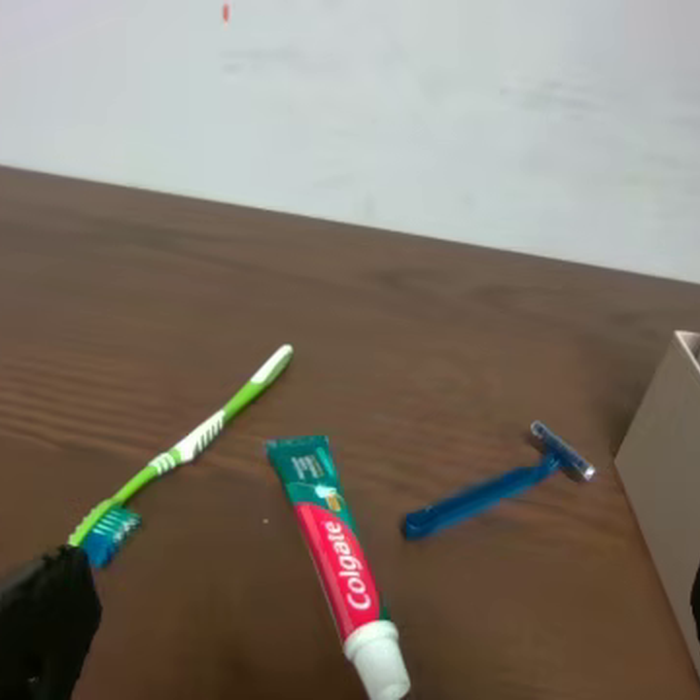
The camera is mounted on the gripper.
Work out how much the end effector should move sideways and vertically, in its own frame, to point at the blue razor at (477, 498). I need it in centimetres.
5.0 cm to the right; 13.8 cm down
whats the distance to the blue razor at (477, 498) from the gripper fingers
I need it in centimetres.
23.7 cm
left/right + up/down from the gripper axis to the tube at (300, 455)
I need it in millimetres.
41 mm to the left; 118 mm down
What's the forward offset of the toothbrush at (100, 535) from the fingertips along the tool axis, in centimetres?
13.7 cm
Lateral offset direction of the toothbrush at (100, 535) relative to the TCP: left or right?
Left
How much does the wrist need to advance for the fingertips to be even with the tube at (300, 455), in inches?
7.7 in
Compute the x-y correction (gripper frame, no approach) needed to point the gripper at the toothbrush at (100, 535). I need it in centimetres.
12.1 cm to the left; 11.8 cm down
